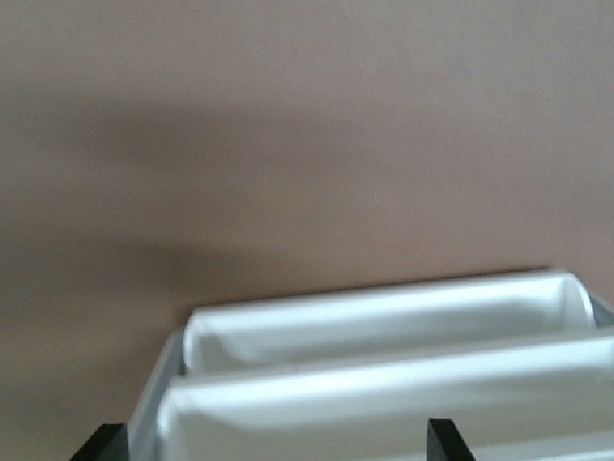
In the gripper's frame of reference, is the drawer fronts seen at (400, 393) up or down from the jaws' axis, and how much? Down 3.1 cm.
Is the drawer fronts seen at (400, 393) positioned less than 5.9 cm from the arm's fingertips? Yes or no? No.
